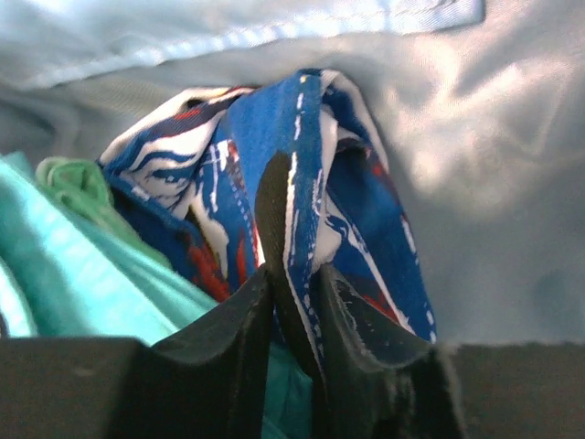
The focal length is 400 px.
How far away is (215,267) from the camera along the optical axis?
173 millimetres

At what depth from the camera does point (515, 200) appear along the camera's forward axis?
0.170 m

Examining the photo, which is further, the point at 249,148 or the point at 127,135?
the point at 127,135

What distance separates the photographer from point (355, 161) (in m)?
0.150

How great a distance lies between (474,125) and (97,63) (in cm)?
17.3

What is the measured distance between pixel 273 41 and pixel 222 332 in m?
0.113

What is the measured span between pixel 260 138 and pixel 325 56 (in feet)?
0.134

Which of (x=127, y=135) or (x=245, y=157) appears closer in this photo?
(x=245, y=157)

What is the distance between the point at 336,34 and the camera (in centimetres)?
13.6

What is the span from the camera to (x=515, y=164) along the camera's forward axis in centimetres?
16.6

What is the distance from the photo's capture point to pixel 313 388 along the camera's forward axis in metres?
0.110

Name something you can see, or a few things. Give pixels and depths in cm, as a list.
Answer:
- blue patterned cloth (337, 183): 14.6 cm

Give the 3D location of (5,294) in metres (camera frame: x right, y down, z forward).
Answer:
(-0.093, 0.024, 0.128)

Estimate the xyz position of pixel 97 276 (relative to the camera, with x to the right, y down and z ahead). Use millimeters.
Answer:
(-66, 19, 133)

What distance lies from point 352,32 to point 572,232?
122 millimetres

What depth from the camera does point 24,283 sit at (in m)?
0.137

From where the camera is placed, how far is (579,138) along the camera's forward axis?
157mm

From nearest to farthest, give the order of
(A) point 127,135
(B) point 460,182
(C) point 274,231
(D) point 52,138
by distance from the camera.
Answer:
(C) point 274,231 → (B) point 460,182 → (A) point 127,135 → (D) point 52,138
